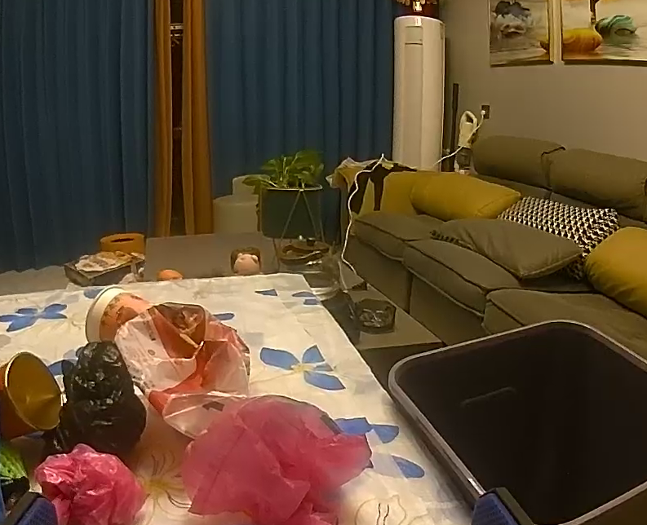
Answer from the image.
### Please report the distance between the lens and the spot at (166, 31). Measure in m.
2.98 meters

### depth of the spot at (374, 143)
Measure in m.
3.62 meters

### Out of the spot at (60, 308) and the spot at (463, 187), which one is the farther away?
The spot at (463, 187)

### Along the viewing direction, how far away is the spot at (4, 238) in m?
2.92 meters

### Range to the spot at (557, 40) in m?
2.43 meters

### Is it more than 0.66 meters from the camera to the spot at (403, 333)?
Yes

